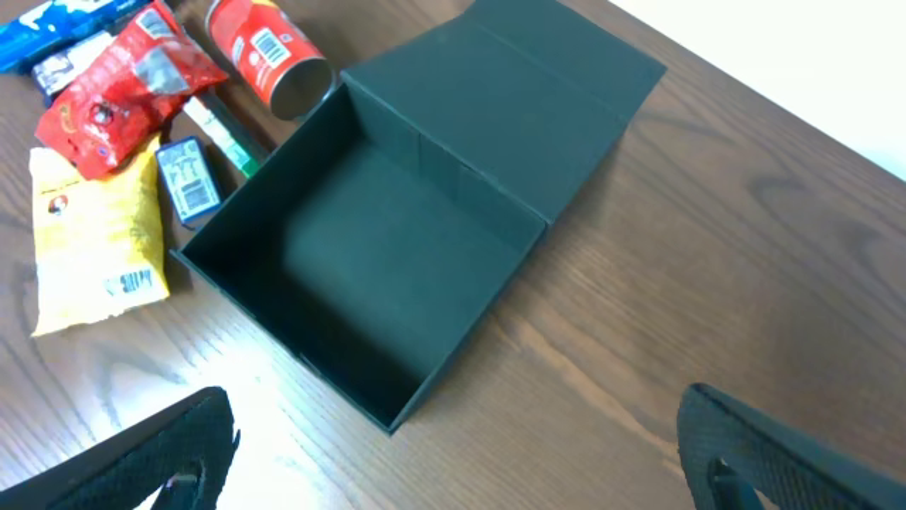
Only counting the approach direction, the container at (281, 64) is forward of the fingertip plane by 32.9 centimeters.
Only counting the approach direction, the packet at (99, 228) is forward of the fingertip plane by 27.3 centimeters.
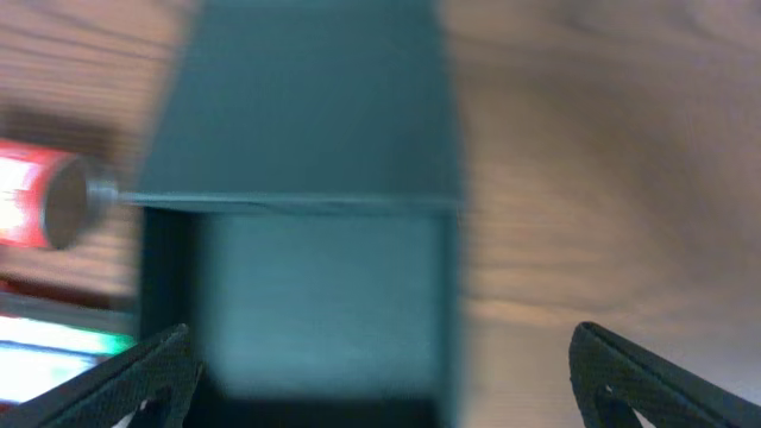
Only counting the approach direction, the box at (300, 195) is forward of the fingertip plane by 13.7 centimeters.
